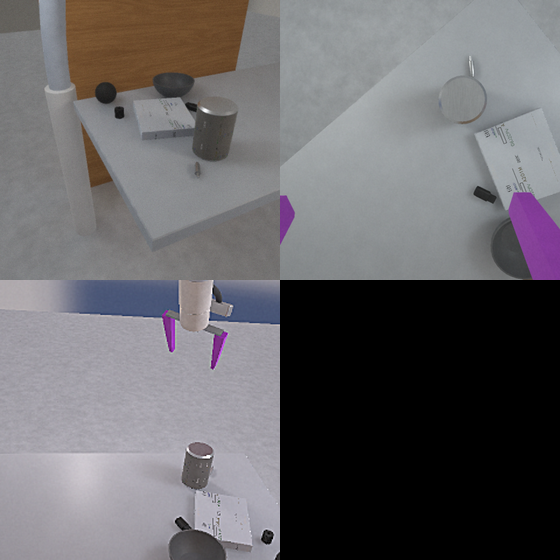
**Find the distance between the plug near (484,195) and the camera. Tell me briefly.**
The camera is 45.0 centimetres from the plug near (484,195).

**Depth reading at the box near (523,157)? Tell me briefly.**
Estimated at 42.9 centimetres.

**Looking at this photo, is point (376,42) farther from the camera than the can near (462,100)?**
Yes

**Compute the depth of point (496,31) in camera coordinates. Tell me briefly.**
It's roughly 43.7 centimetres from the lens.

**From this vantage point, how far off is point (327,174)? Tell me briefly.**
50.9 centimetres from the camera.

